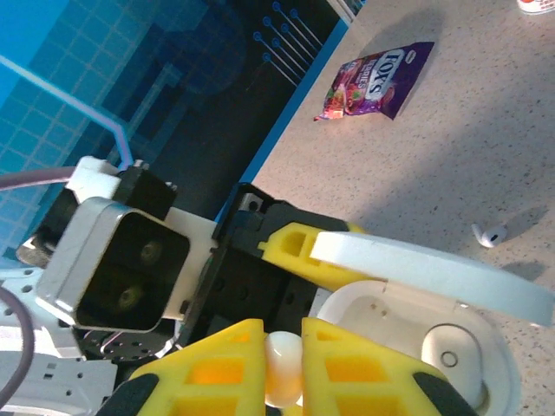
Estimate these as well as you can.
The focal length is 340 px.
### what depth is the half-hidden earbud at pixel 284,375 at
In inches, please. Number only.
3.1

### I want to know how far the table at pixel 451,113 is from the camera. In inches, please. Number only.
16.0

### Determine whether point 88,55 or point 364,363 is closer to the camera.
point 364,363

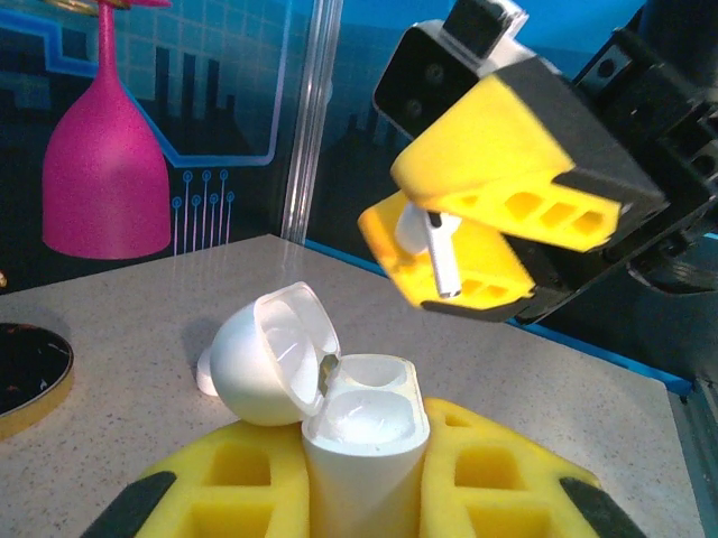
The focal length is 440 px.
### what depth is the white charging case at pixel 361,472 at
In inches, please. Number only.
2.5

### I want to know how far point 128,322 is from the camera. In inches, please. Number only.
19.2

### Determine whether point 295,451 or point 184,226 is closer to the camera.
point 295,451

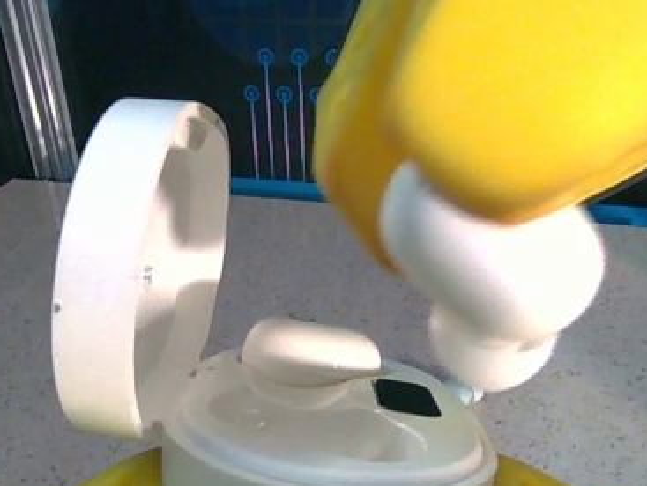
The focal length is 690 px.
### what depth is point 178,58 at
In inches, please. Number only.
29.1

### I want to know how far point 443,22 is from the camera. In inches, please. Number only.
2.2

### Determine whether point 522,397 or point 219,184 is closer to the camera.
point 219,184

